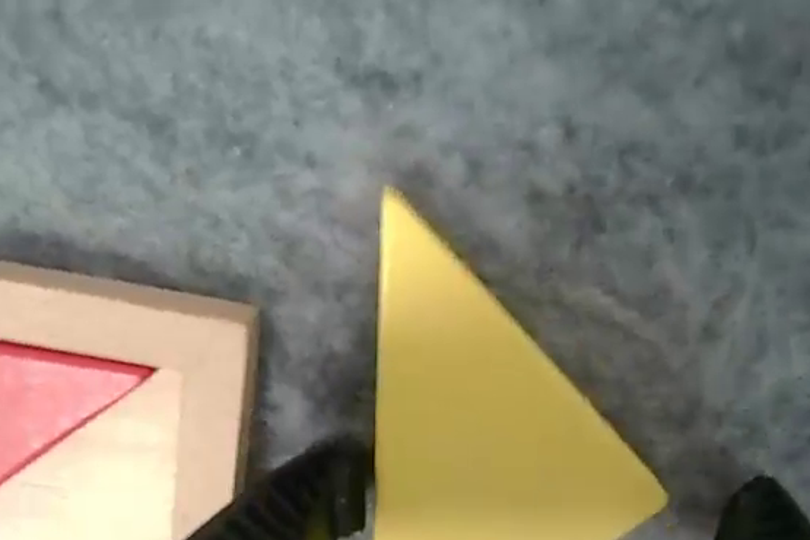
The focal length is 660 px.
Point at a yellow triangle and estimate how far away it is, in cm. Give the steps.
Location: (507, 482)
Opposite edges: (375, 444), (630, 451)
Size in pixels = √((630 − 375)² + (451 − 444)²) = 255 px
Physical size ≈ 4.1 cm
Distance = focal length × physical size / size in pixels = 660 × 4.1 / 255 = 10.6 cm
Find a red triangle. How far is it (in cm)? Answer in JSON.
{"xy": [8, 400], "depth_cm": 10.1}
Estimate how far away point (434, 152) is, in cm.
9.7
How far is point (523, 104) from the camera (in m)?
0.095
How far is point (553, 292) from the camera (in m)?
0.103
